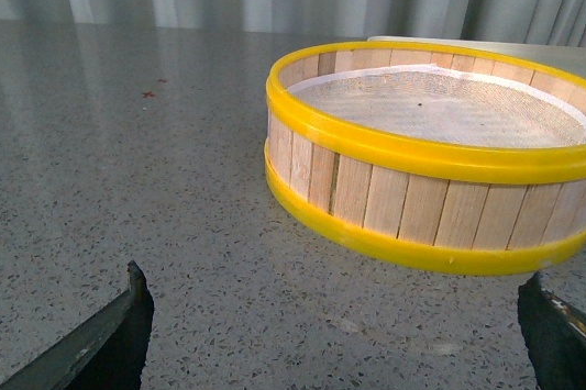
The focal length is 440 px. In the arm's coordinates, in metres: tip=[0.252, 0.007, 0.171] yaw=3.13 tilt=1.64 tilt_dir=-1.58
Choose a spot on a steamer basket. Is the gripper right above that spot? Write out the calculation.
Steamer basket: at (437, 212)
Where the gripper would land: below the picture
Gap right in the picture ≈ 0.059 m
Gap up in the picture ≈ 0.100 m
Picture right, in the arm's axes = (cos(yaw), sin(yaw)) = (cos(3.13), sin(3.13)) = (-1.000, 0.012)
Picture up, in the arm's axes = (-sin(yaw), cos(yaw)) = (-0.012, -1.000)
Move = gap right × picture right + gap up × picture up = 0.059 × (-1.000, 0.012) + 0.100 × (-0.012, -1.000) = (-0.060, -0.099) m
Goal = tip + move = (0.252, 0.007) + (-0.060, -0.099) = (0.192, -0.092) m
Length of the move = √((-0.060)² + (-0.099)²) = 0.116 m
Lined up (within 0.02 m)? 0.116 ≥ 0.02, so no
